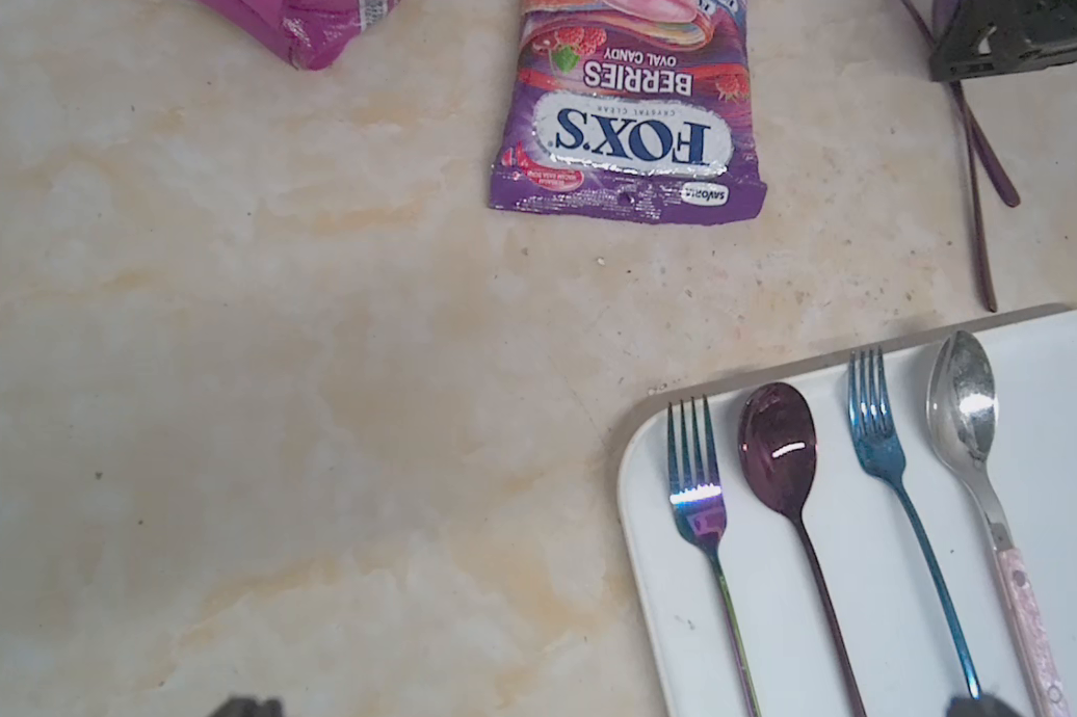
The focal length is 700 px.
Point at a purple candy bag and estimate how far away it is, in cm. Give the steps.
Pixel: (633, 116)
Edge pixels: (518, 63), (748, 93)
Size in pixels = √((748 − 518)² + (93 − 63)²) = 232 px
Real size ≈ 11.2 cm
Distance from the camera = focal length × real size ÷ size in pixels = 700 × 11.2 ÷ 232 = 33.8 cm
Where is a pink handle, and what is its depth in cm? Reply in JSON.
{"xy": [1015, 584], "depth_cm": 31.3}
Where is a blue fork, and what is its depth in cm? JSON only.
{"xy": [869, 406], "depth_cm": 32.7}
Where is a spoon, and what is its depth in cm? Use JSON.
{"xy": [779, 432], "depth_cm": 29.7}
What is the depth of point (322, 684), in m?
0.249
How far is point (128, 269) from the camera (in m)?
0.278
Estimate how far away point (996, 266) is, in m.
0.379
